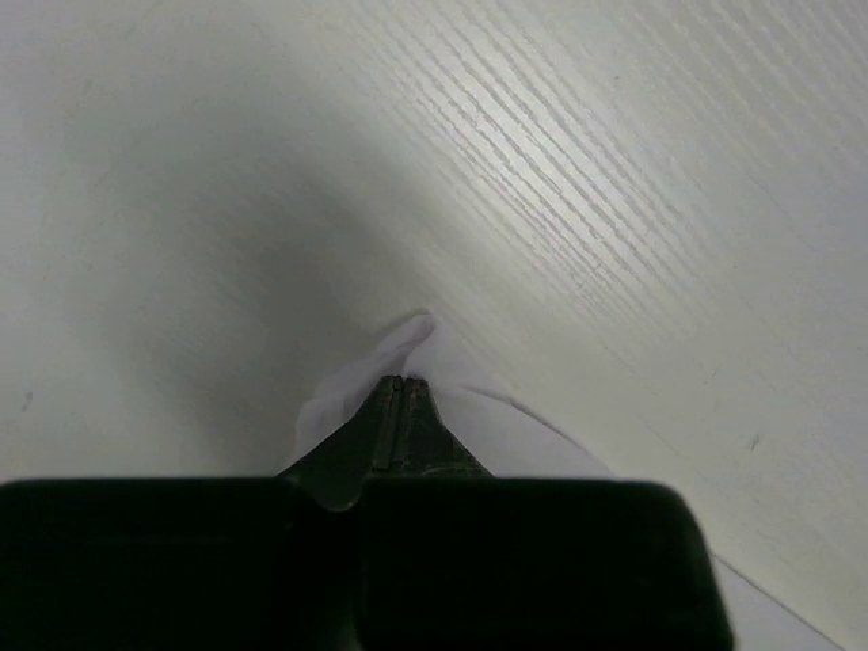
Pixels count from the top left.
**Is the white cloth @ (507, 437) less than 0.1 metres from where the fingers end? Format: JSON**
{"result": true}

